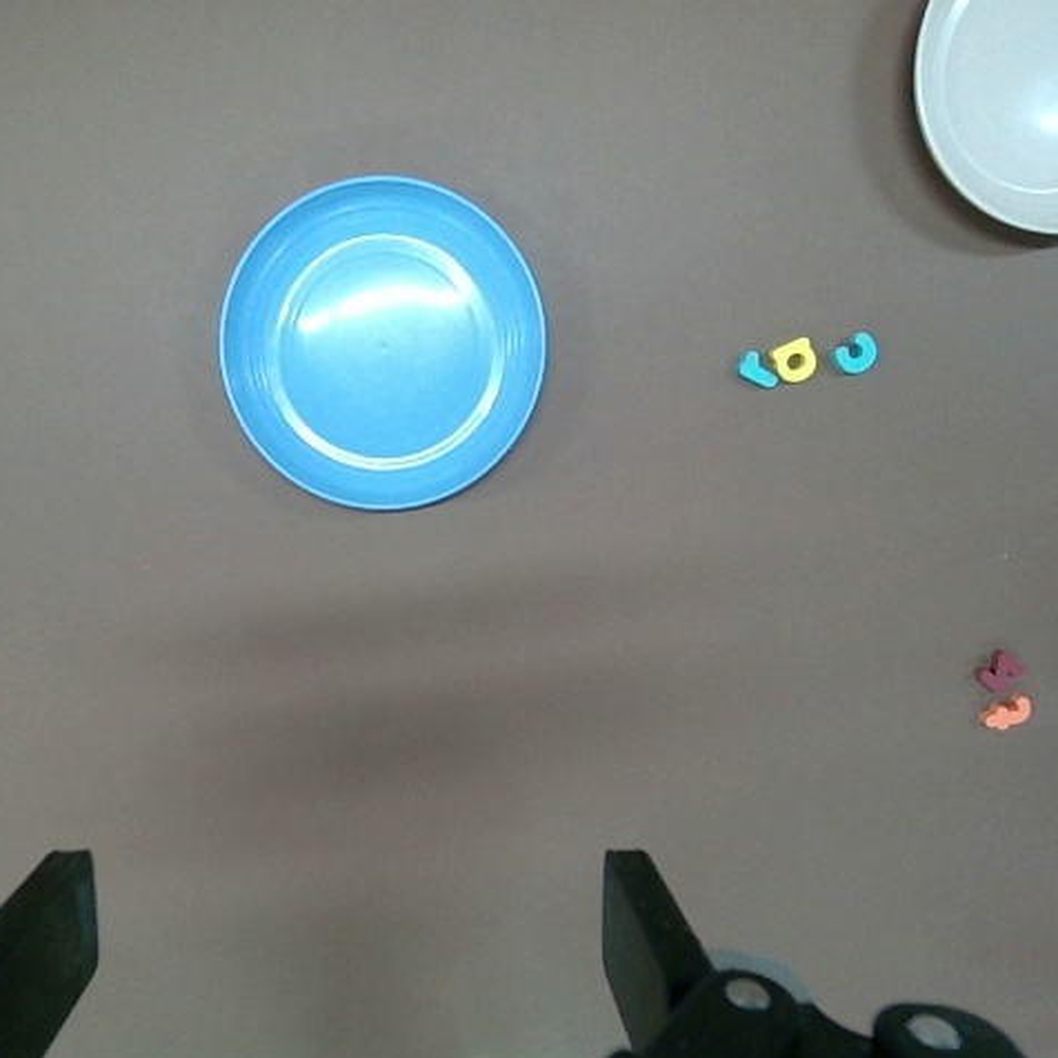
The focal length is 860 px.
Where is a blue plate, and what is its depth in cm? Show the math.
Position in the image: (383, 312)
Opposite edges: (266, 226), (499, 459)
Size in pixels = √((499 - 266)² + (459 - 226)²) = 330 px
Actual size ≈ 19.8 cm
Depth = focal length · actual size / size in pixels = 860 · 19.8 / 330 = 51.6 cm
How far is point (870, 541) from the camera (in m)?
0.563
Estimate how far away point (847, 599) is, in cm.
56.9
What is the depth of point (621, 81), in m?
0.519
